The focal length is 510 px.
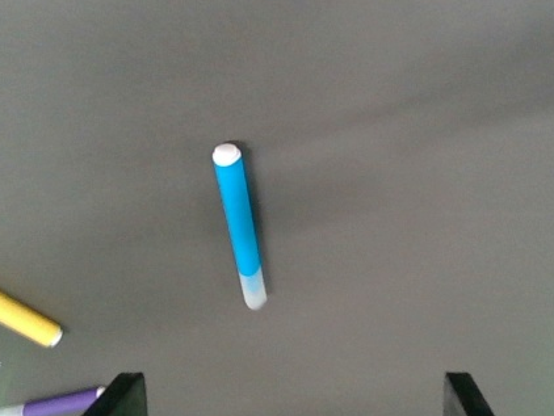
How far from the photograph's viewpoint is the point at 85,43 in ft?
0.814

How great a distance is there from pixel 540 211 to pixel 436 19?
14.2 centimetres

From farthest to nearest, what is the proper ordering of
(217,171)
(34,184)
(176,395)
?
1. (176,395)
2. (34,184)
3. (217,171)

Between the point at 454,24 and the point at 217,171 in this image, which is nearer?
the point at 454,24

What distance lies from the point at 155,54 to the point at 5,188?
0.138m

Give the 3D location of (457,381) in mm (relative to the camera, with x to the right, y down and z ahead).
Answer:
(50, 48, 137)

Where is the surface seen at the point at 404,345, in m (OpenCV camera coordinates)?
(0.102, 0.110, 0.396)

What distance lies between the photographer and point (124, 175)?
301mm

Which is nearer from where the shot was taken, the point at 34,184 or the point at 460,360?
the point at 34,184

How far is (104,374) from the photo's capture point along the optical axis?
1.505ft

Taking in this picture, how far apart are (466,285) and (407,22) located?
195 mm

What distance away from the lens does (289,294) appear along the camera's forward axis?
364 mm

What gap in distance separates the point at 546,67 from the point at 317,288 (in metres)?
0.201

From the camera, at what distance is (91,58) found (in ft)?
0.830

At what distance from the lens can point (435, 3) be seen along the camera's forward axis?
219mm

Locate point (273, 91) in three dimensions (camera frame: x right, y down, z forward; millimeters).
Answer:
(-1, -58, 256)

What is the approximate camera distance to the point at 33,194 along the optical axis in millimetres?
317

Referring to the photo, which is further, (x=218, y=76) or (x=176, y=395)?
(x=176, y=395)

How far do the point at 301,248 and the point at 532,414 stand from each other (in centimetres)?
30.9

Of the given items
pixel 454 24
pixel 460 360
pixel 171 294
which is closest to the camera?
pixel 454 24

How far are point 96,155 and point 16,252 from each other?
113 mm

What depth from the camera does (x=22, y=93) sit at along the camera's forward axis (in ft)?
0.885

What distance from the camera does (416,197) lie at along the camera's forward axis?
29.4cm
